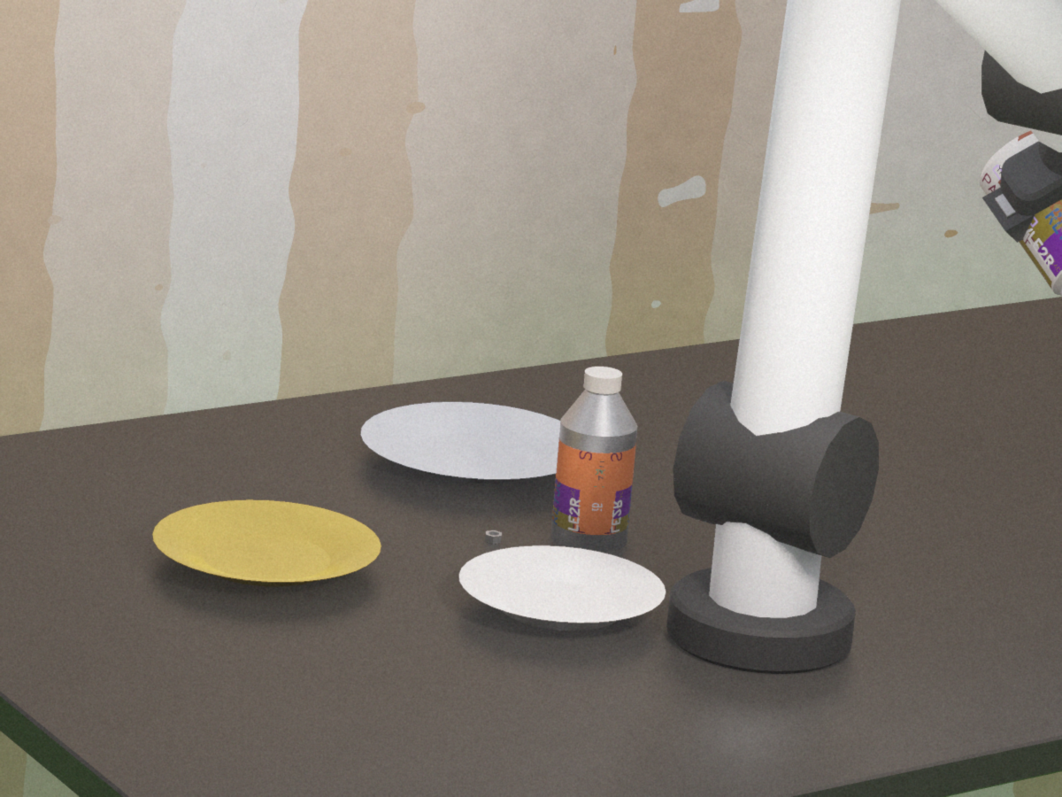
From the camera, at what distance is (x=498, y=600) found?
9.896 ft

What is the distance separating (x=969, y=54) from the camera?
395.8cm

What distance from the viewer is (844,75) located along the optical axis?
2.839m

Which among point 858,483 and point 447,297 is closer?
point 858,483

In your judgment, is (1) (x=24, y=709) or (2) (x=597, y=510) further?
(2) (x=597, y=510)

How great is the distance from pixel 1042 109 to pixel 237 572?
721 mm

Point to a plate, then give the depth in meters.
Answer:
[562,586], 3.062 meters

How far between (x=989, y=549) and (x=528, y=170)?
0.691m

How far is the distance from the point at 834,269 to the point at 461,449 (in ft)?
1.870

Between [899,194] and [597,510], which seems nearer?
[597,510]

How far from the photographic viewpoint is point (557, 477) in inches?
124.27

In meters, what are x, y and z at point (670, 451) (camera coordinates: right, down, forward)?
(0.122, 0.046, 3.403)

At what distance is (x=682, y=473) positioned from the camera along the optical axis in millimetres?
2937

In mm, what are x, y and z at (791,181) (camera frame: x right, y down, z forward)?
(191, -160, 2864)

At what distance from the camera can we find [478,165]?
365.9cm

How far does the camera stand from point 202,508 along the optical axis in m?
3.127

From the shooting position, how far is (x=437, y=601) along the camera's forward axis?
118.98 inches

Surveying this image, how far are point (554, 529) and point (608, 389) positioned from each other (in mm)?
128
